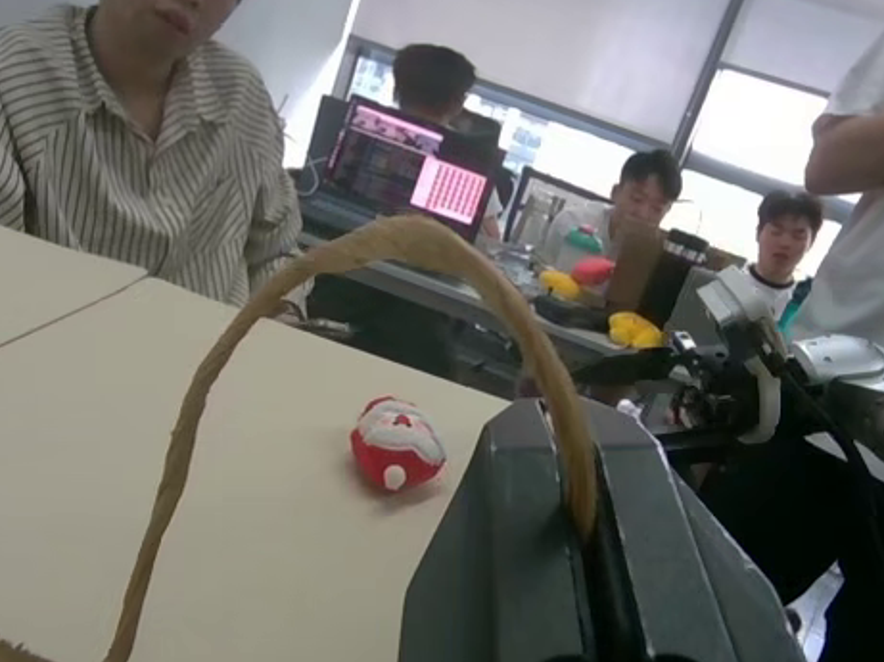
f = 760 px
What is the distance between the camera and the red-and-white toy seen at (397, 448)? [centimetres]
48.2 cm
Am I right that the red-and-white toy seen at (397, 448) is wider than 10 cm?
nope
